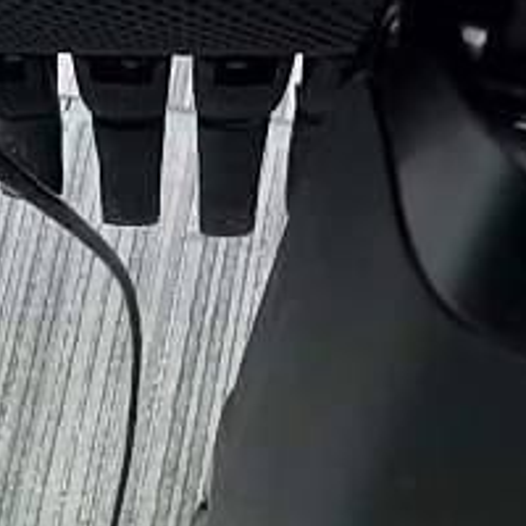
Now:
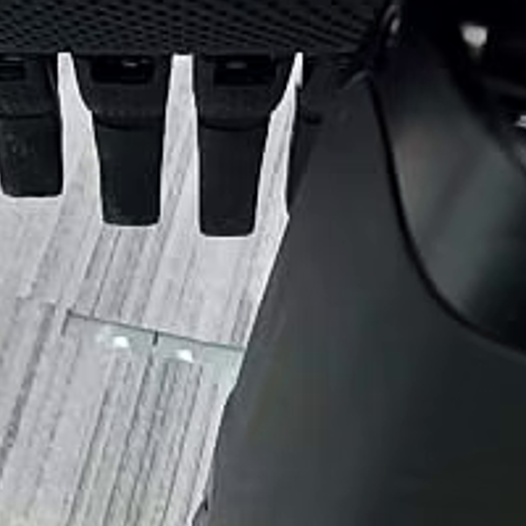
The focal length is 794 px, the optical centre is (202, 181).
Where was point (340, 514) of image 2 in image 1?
on the gripper
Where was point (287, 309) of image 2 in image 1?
on the gripper
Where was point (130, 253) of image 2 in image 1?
hidden
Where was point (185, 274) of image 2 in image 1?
hidden
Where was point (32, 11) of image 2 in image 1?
on the gripper
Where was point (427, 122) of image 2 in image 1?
on the gripper
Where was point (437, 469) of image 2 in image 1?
on the gripper
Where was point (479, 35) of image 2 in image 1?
on the gripper
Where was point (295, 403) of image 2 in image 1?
on the gripper
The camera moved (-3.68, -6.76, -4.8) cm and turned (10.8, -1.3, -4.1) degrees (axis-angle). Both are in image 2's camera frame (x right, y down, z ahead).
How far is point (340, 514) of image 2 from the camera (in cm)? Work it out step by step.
In image 1: it moves with the camera, so can't triangulate
Depth ≈ 6.8 cm
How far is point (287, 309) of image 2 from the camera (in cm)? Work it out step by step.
In image 1: it moves with the camera, so can't triangulate
Depth ≈ 7.4 cm
